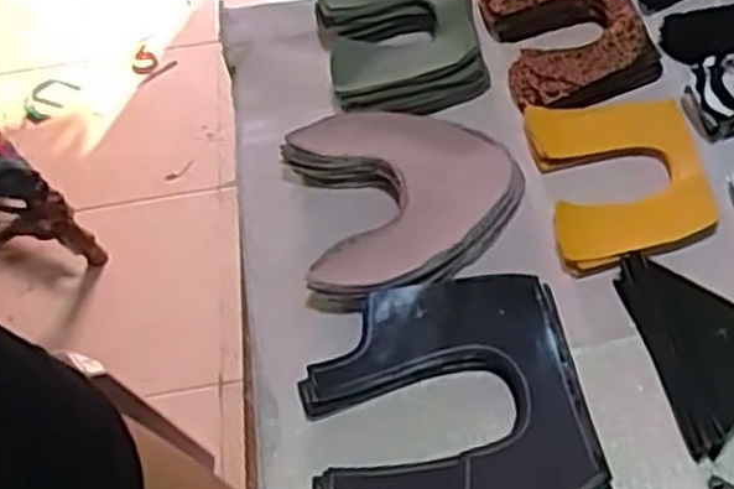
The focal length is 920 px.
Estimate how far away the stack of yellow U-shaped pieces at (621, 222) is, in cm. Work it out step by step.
Endpoints: (539, 107), (585, 273)
Real size ≈ 13.6 cm
Size in the image = √((585 - 539)² + (273 - 107)²) = 172 px
Depth = focal length × real size / size in the image = 920 × 13.6 / 172 = 72.7 cm
